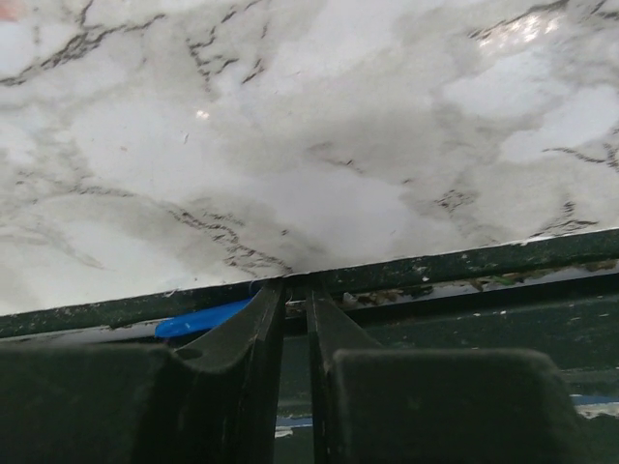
<question>distance camera the spot at pixel 180,331
Answer in centimetres.</question>
<answer>16.0</answer>
<question>Please report the distance between the lens and the spot at pixel 101,252. Answer in centimetres.</question>
<answer>12.6</answer>
<question>Need depth of the blue key @ 204,317 from the camera. Answer in centimetres.</question>
<answer>15.6</answer>
<question>Which is the more faraway one, the spot at pixel 486,147 or the spot at pixel 285,367?</question>
<answer>spot at pixel 285,367</answer>
